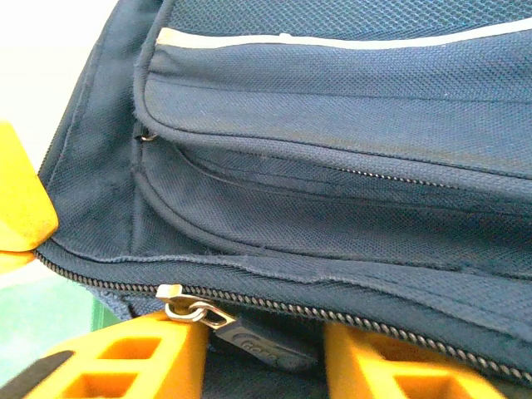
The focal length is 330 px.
tool tip to the silver zipper slider @ (x=276, y=348): 1.4 cm
